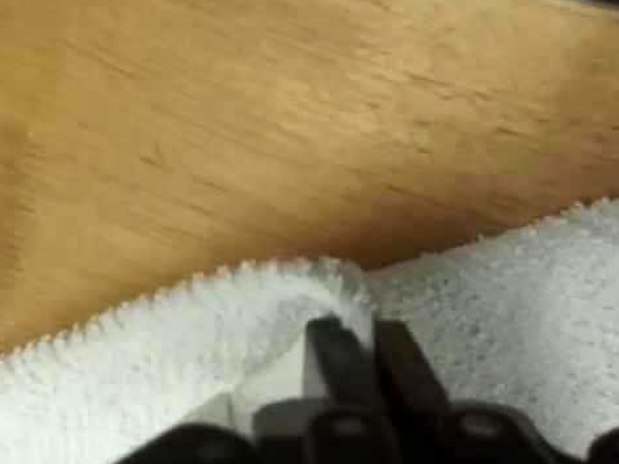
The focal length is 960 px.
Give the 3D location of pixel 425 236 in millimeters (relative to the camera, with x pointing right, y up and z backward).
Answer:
(27, -1, -239)

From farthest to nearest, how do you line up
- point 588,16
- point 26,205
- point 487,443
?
point 26,205 > point 588,16 > point 487,443

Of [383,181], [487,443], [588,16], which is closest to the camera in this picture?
[487,443]

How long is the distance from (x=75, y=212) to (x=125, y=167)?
0.072 ft

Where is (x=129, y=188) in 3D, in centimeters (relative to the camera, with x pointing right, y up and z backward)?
(-5.0, 1.2, -26.1)

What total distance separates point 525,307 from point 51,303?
13.7 cm

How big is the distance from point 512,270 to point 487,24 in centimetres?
5.6

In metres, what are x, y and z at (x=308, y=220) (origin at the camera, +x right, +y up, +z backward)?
(-0.001, 0.003, -0.247)

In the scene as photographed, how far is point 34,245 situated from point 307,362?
145mm

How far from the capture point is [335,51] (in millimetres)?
235

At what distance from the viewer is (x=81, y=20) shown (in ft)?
0.83

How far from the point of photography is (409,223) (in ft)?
0.79

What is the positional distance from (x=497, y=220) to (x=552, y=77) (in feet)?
0.11

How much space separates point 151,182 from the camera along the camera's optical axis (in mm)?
258

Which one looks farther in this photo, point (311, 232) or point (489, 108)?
point (311, 232)

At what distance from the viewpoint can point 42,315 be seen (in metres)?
0.28

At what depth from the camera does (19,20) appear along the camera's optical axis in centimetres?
26.1

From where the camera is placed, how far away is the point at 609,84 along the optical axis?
21.8cm

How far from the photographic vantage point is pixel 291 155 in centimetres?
24.4

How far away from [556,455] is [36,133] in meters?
0.18

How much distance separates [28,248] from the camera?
27.6 centimetres

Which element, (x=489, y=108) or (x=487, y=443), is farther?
(x=489, y=108)

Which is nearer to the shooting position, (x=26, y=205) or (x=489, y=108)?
(x=489, y=108)
